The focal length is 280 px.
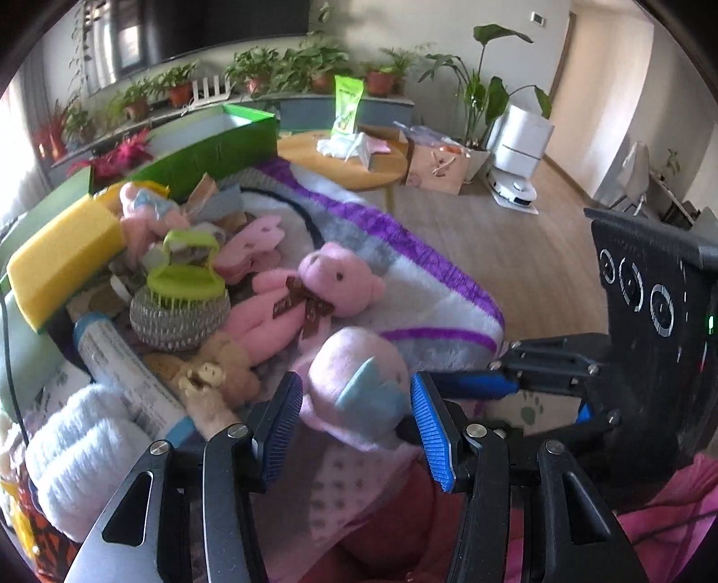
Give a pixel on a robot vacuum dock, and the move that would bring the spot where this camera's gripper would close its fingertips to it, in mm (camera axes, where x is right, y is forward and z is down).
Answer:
(520, 147), offset (956, 1080, -959)

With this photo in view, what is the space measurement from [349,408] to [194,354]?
0.361 feet

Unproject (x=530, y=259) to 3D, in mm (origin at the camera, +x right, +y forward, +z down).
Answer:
(836, 1131, -224)

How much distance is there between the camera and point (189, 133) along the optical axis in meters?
0.380

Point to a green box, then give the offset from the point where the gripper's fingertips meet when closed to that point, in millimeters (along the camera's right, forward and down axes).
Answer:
[210,143], offset (-189, 146, -245)

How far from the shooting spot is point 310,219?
0.281 meters

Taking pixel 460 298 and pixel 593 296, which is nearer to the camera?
pixel 460 298

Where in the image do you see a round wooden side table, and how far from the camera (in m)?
[339,164], 0.600 m

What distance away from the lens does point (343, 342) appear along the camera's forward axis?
122mm

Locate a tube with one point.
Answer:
(121, 372)

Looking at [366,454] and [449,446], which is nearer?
[449,446]

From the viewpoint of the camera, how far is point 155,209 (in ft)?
0.548

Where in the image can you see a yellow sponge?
(63, 264)

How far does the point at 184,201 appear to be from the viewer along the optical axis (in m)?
0.293

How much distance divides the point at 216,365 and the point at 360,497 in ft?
0.393

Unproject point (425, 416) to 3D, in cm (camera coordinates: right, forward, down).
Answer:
(2.5, 9.4, 4.0)

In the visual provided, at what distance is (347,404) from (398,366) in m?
0.031

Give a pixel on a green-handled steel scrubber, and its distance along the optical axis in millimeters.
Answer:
[180,310], 148 millimeters

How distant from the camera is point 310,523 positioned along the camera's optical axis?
127 millimetres

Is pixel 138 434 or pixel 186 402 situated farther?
pixel 186 402

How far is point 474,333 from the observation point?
0.218 metres

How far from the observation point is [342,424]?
0.378 feet

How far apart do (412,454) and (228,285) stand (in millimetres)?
188
